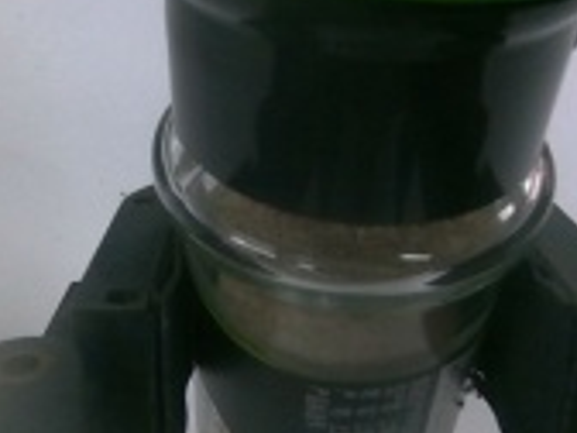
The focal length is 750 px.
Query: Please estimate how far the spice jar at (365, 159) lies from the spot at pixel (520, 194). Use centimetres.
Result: around 1.7 cm
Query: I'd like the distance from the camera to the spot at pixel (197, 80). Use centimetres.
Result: around 5.4 cm
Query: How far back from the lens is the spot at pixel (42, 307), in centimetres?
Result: around 15.9 cm
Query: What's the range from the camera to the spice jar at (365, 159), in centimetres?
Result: around 5.1 cm
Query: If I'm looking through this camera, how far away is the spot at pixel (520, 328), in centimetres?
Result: around 7.7 cm
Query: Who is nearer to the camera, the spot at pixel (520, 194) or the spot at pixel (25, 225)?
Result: the spot at pixel (520, 194)
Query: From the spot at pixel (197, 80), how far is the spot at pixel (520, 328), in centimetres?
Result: around 4.4 cm
